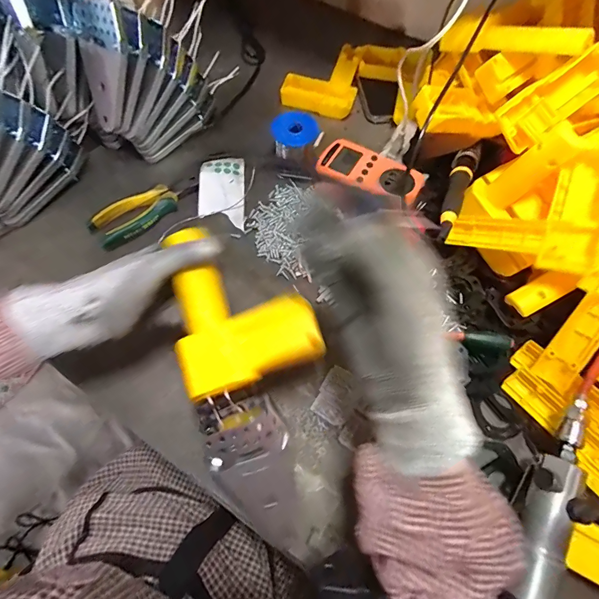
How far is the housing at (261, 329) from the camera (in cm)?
31.0
